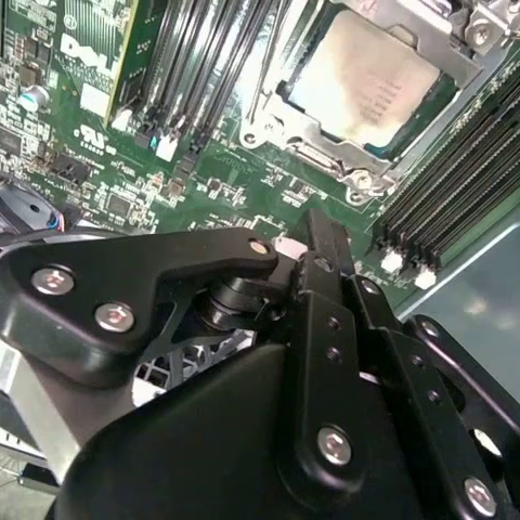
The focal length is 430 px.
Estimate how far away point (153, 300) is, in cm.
8.0
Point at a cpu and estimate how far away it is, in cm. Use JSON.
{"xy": [368, 78], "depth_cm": 16.1}
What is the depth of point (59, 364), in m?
0.068
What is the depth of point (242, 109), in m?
0.183
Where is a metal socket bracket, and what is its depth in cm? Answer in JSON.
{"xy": [269, 115], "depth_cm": 17.7}
